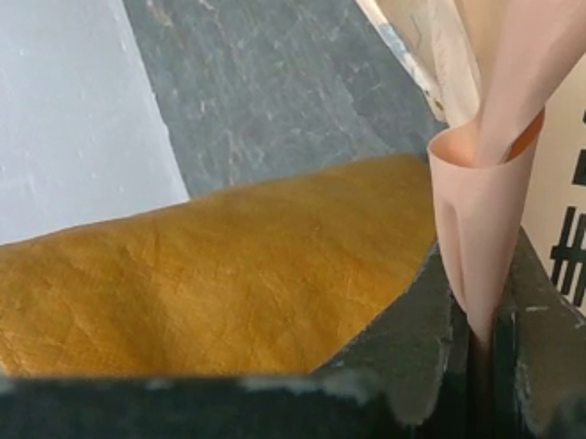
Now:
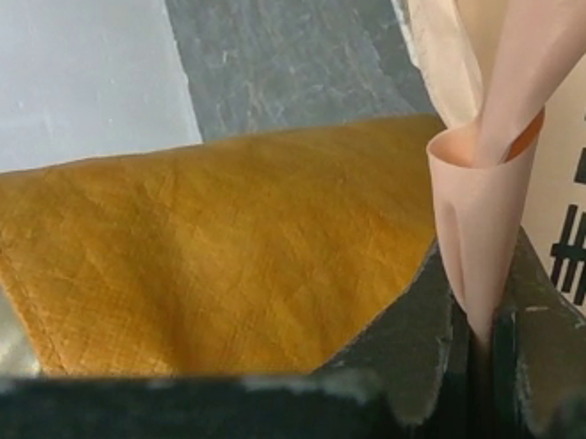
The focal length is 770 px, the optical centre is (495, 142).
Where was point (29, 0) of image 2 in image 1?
[6, 64]
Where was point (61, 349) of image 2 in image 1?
hidden
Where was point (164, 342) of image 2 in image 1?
hidden
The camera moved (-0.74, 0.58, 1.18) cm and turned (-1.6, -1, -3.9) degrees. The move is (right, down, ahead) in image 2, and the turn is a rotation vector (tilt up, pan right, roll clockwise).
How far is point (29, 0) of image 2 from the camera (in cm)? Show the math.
In image 1: (6, 64)
Lens distortion: too large to triangulate
Estimated depth ≈ 57.8 cm
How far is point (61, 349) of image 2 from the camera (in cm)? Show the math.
In image 1: hidden, so can't triangulate
Estimated depth ≈ 15.5 cm
